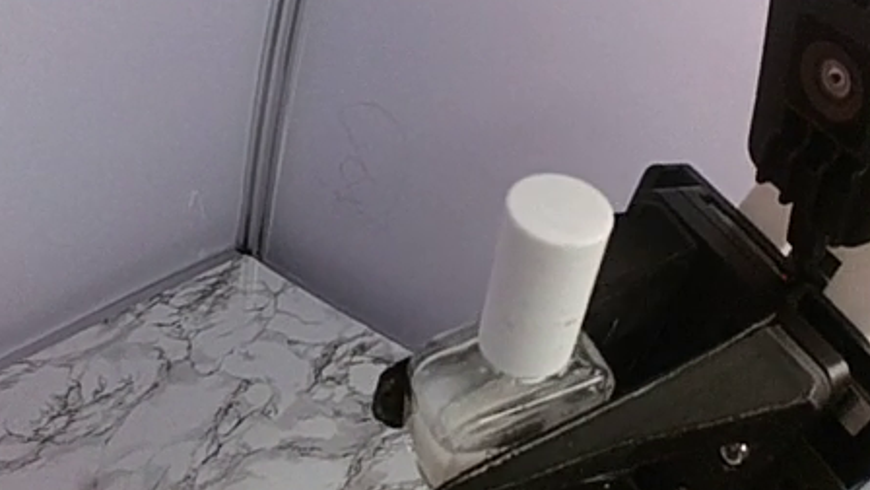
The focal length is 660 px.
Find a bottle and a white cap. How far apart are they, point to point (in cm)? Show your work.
Bottle: at (498, 382), depth ≈ 10.9 cm
White cap: at (558, 218), depth ≈ 9.1 cm
Gap in the image plane ≈ 2.9 cm
Depth gap = 10.9 - 9.1 = 1.8 cm
Distance = √(gap in the image plane² + depth gap²) = √(2.9² + 1.8²) = 3.4 cm
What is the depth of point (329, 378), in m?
0.670
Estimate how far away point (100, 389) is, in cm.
54.2
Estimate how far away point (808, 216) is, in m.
0.122
